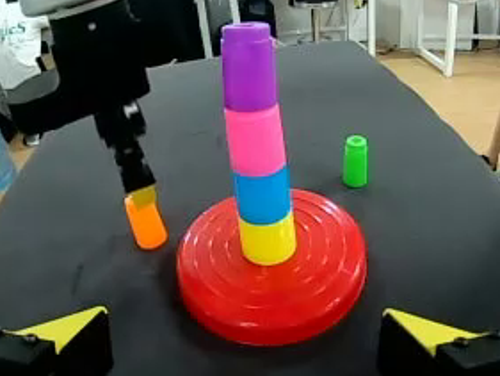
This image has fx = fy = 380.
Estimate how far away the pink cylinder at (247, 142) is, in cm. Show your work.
Actual span ≈ 3.6 cm
Endpoints: (229, 144), (282, 139)
Span in pixels = √((282 - 229)² + (144 - 139)²) = 53 px
Depth = focal length × actual span / span in pixels = 380 × 3.6 / 53 = 25.8 cm
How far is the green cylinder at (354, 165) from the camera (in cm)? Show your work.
Actual span ≈ 5.5 cm
Endpoints: (354, 136), (354, 186)
Span in pixels = 186 - 136 = 50 px
Depth = focal length × actual span / span in pixels = 380 × 5.5 / 50 = 41.8 cm
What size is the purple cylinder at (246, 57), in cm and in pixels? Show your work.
Actual span ≈ 5.5 cm
Endpoints: (244, 24), (251, 111)
Span in pixels = √((251 - 244)² + (111 - 24)²) = 87 px
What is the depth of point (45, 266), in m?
0.36
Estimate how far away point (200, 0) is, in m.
2.40
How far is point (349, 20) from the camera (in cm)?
299.5
